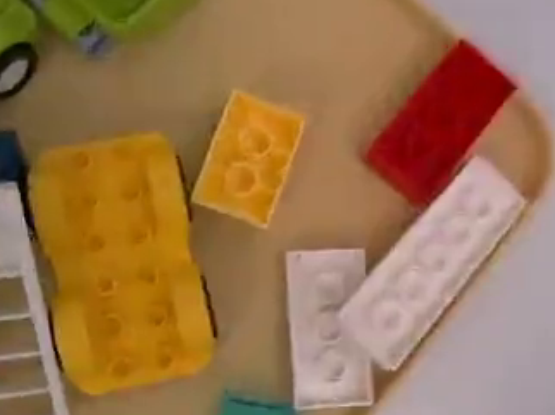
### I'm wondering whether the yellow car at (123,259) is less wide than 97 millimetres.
yes

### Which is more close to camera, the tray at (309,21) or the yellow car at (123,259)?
Closer: the yellow car

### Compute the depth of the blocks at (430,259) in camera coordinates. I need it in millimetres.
Its depth is about 279 millimetres.

